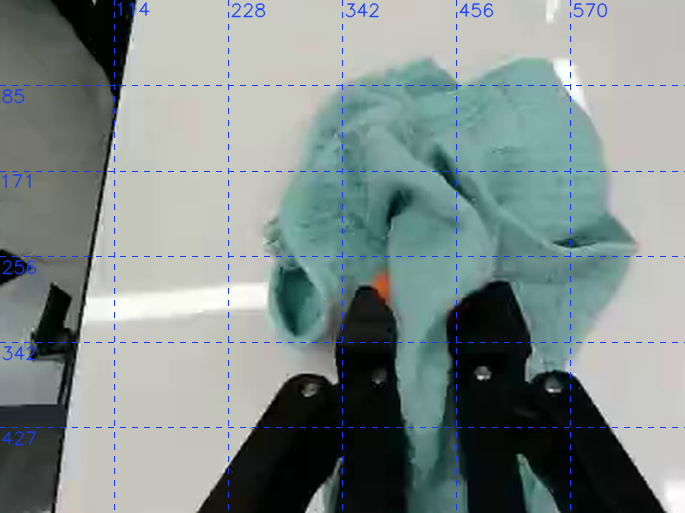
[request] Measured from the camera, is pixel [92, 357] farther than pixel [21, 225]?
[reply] no
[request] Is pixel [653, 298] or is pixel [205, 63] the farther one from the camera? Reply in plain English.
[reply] Of pixel [653, 298] and pixel [205, 63], the more distant from the viewpoint is pixel [205, 63].
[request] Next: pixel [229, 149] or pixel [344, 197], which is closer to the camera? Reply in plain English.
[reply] Measured from the camera, the closer of pixel [229, 149] and pixel [344, 197] is pixel [344, 197].
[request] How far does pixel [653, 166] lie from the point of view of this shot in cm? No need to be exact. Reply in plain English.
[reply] In this image, the depth of pixel [653, 166] is roughly 21 cm.
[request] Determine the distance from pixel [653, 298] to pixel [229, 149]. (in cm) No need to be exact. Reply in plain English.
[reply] Going straight from pixel [653, 298] to pixel [229, 149] covers 22 cm.
